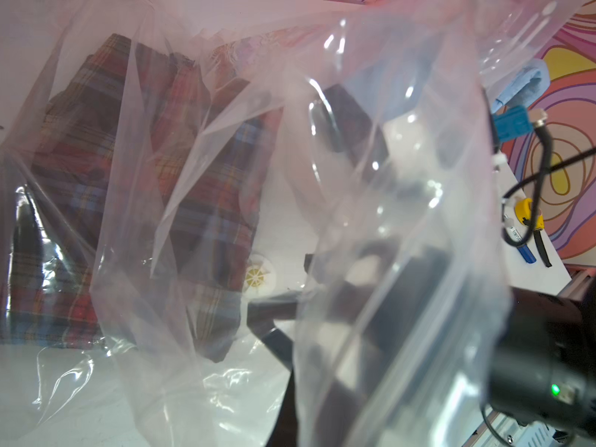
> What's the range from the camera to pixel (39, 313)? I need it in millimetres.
223 mm.
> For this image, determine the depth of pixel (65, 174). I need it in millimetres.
255 mm.
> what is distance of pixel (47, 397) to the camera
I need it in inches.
8.7 in.
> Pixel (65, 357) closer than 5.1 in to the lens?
No.
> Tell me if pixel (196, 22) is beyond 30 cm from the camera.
Yes.
